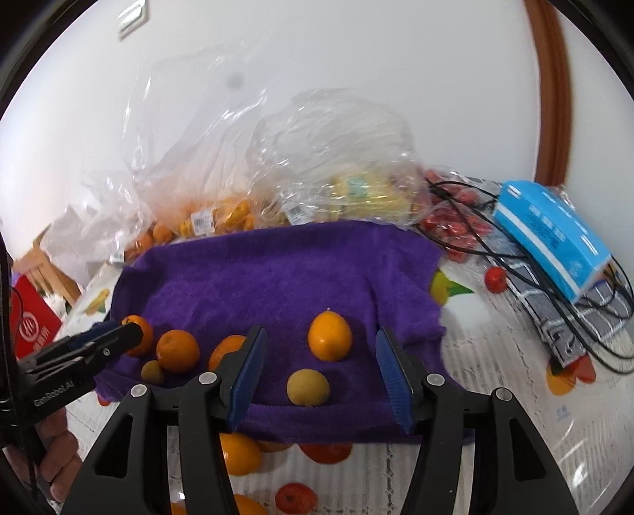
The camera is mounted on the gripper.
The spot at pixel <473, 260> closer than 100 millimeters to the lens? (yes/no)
no
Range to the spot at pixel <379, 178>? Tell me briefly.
Maybe 228 millimeters.
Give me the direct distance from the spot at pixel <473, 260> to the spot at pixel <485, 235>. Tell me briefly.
Straight line: 33 millimeters.
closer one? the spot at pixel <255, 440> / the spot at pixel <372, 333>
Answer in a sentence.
The spot at pixel <255, 440> is in front.
